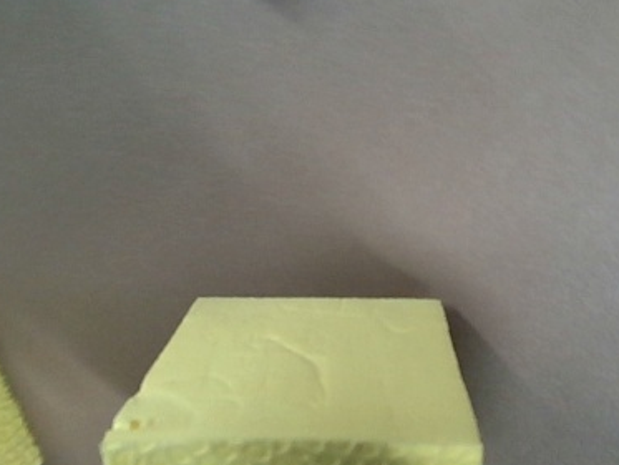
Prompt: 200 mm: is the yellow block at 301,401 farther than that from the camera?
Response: No.

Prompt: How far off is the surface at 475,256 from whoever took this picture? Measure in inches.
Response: 6.3 in.

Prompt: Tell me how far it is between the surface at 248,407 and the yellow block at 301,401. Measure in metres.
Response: 0.009 m.

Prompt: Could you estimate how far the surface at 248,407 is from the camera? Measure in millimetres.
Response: 108 mm.

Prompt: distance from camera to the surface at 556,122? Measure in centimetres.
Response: 15.0 cm.

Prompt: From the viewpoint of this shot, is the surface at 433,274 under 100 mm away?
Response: No.

